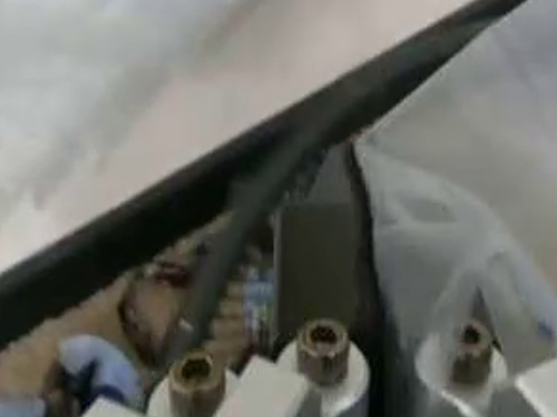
the spot at column 311, row 88 camera depth (m): 0.477
distance from camera to the spot at column 125, row 155 (m): 0.422
closer: the spot at column 2, row 308 or the spot at column 44, row 69: spot at column 44, row 69
the spot at column 43, row 134 depth estimate (m): 0.238
the spot at column 332, row 31 distance from lens (m): 0.454
the spot at column 134, row 50 depth from viewpoint (m): 0.263
dist the spot at column 44, row 69 to the spot at column 332, row 31 (m): 0.259
